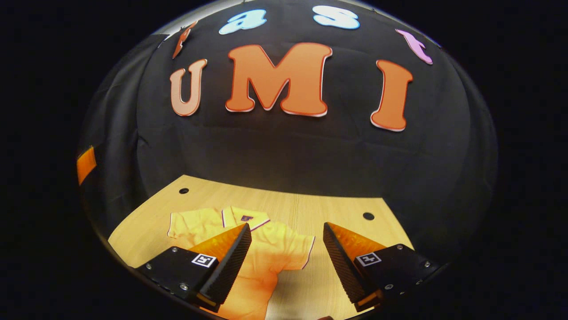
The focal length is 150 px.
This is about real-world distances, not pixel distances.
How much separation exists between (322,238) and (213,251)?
367mm

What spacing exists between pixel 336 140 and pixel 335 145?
0.074ft

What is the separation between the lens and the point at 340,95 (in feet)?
1.232

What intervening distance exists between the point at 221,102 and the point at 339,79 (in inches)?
16.47

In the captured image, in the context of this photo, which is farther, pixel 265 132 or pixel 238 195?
pixel 238 195

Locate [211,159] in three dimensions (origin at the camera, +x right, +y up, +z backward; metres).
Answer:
(-0.339, 0.023, -0.594)

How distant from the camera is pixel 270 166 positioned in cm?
56.4

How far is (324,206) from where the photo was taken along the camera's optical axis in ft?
1.694

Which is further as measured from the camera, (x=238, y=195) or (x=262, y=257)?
(x=238, y=195)

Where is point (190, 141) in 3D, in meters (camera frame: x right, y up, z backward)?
(-0.445, 0.121, -0.558)

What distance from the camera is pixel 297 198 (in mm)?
575

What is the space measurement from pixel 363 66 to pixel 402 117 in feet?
0.790

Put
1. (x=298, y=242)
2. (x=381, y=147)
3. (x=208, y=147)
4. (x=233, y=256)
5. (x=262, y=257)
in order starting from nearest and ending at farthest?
(x=233, y=256)
(x=262, y=257)
(x=298, y=242)
(x=381, y=147)
(x=208, y=147)

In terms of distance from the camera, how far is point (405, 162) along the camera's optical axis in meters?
0.439

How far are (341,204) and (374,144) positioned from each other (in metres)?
0.296

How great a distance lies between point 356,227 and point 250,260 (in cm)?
34.5

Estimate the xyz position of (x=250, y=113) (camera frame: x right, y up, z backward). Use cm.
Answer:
(-11.7, 19.7, -45.7)

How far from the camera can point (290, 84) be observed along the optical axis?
1.258 ft

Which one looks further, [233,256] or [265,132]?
[265,132]

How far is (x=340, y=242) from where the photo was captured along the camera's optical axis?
0.098m

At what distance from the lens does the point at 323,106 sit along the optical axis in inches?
15.94

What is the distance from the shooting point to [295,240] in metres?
0.355

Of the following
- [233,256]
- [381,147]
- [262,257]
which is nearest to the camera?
[233,256]
